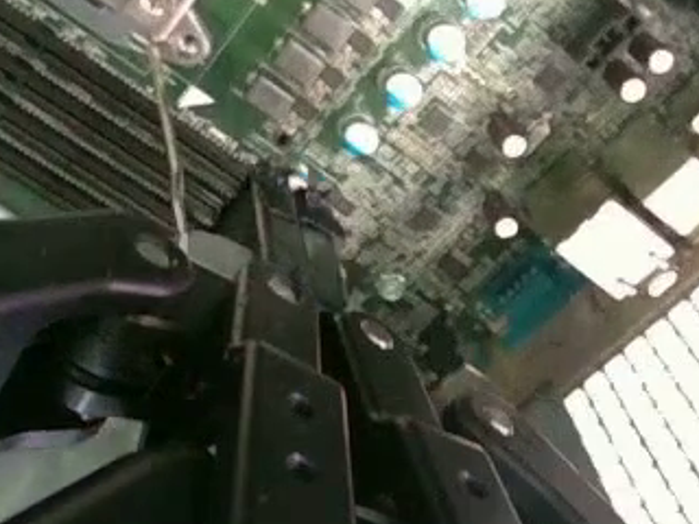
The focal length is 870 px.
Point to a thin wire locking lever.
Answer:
[167, 123]

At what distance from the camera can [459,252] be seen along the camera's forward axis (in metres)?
0.235

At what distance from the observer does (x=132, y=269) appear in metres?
0.102

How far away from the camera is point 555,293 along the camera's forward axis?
23.1cm

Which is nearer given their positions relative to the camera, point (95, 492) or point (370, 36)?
point (95, 492)

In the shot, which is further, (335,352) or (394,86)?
(394,86)

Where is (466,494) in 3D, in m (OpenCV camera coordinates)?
(0.012, 0.024, 0.092)

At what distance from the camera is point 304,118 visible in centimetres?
20.9

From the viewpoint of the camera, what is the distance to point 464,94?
212 millimetres

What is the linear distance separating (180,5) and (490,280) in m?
0.109

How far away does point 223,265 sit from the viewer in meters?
0.127

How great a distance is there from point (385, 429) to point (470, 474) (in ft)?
0.038

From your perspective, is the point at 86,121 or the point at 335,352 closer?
the point at 335,352

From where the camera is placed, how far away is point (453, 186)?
22.4 centimetres

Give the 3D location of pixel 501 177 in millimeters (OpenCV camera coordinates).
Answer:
(37, -21, 225)

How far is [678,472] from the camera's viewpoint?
181mm

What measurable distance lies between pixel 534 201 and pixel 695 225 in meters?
0.036

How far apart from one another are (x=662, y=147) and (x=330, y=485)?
15.0 cm
